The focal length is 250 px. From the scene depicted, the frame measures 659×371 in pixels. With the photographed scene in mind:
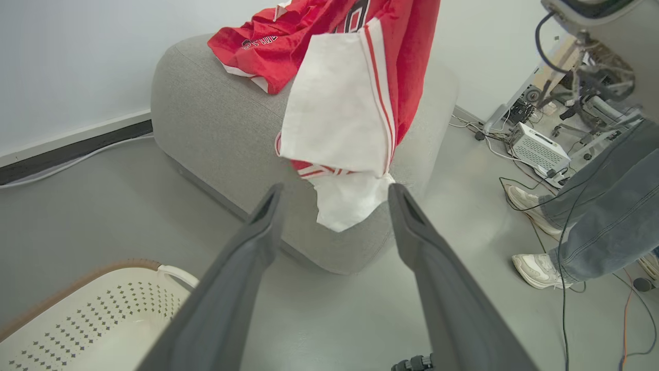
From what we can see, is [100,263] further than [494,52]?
No

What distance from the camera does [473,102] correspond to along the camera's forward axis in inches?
55.96

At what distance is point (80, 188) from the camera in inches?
17.96

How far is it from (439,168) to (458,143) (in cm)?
35.9

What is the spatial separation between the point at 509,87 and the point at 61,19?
1.69 m

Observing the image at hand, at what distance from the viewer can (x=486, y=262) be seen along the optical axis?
2.353 ft

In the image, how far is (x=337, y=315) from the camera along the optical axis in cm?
46.4

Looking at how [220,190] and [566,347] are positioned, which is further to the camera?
[566,347]

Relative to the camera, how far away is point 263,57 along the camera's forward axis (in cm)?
35.1

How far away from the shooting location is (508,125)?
156.5 centimetres

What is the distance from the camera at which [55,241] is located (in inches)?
14.96

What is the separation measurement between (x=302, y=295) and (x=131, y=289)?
0.27 meters

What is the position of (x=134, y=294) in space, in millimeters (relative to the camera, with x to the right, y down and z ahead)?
(-256, 154, 323)

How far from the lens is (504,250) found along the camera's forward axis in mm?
786

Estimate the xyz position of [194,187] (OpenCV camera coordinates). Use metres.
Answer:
(-0.296, 0.020, 0.554)

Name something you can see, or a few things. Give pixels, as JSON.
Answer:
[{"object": "hanging garment", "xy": [349, 103]}]

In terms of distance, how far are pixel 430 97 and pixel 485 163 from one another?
2.898 feet
